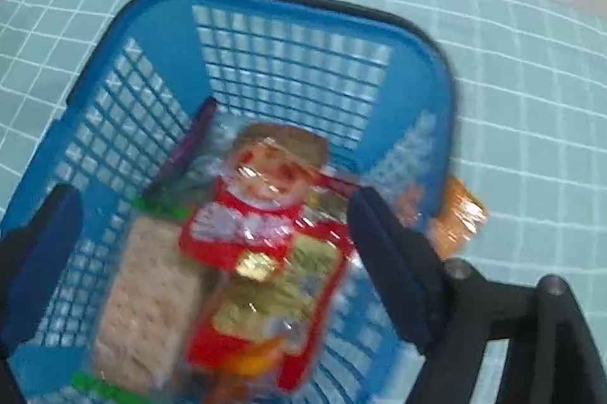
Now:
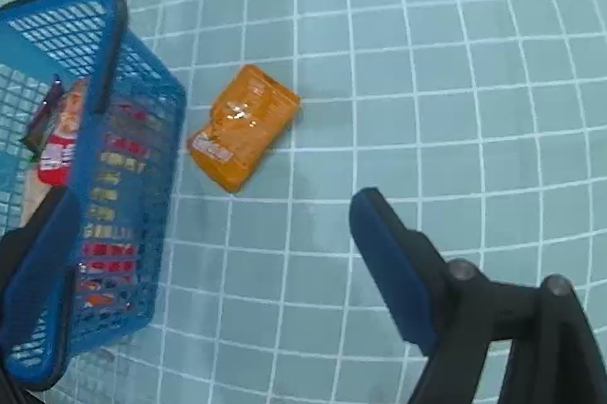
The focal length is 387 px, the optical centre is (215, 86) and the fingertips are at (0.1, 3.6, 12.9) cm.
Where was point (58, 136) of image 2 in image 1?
[235, 195]
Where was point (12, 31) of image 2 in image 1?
[188, 20]
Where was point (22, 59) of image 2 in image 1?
[176, 60]
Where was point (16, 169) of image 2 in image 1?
[113, 212]
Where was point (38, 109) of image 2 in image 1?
[165, 137]
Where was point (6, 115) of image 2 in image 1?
[125, 132]
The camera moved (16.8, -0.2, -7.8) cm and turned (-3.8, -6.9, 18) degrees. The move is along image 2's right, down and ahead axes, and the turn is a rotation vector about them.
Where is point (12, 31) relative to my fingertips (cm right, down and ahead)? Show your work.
In image 1: (188, 20)
Lens distortion: too large to triangulate
Estimated depth ≈ 29.7 cm
Right of the camera ≈ -17.5 cm
Down from the camera ≈ -4.7 cm
Offset = (right, down, depth) − fingertips = (-17.5, -4.7, 29.7) − (0.1, 3.6, 12.9) = (-17.6, -8.3, 16.8) cm
Between the fingers? no
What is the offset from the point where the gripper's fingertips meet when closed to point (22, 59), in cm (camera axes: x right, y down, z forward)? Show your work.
In image 1: (176, 60)
Lens distortion: too large to triangulate
Estimated depth ≈ 31.6 cm
Right of the camera ≈ -17.4 cm
Down from the camera ≈ -2.4 cm
Offset = (right, down, depth) − fingertips = (-17.4, -2.4, 31.6) − (0.1, 3.6, 12.9) = (-17.5, -6.0, 18.7) cm
Between the fingers? no
